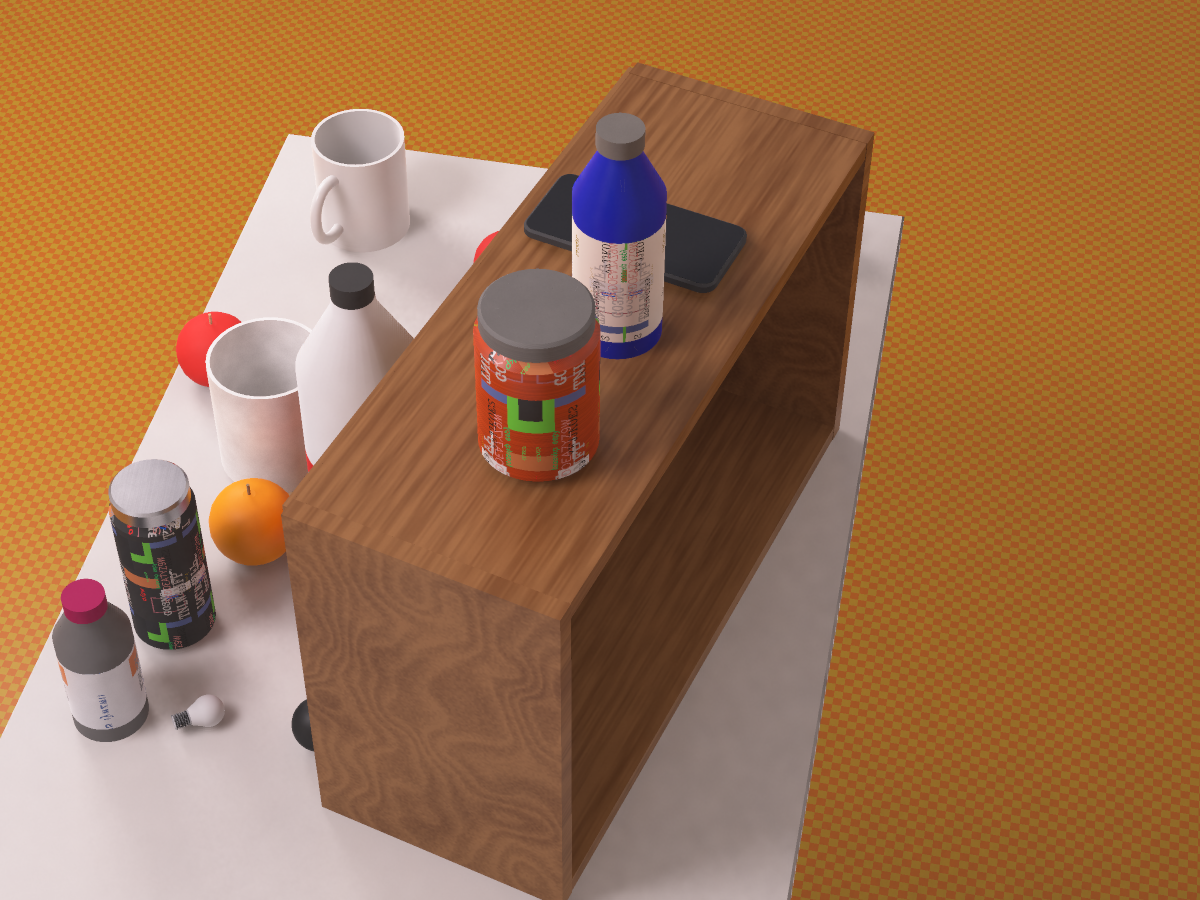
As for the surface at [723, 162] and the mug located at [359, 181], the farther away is the mug located at [359, 181].
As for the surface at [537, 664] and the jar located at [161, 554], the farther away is the jar located at [161, 554].
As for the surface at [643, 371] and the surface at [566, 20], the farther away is the surface at [566, 20].
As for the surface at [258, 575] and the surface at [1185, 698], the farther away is the surface at [1185, 698].
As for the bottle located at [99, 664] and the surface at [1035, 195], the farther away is the surface at [1035, 195].
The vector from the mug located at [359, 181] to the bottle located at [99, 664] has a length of 2 ft.
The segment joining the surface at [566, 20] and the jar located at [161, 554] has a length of 6 ft.
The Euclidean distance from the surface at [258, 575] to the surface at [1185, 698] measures 4 ft.
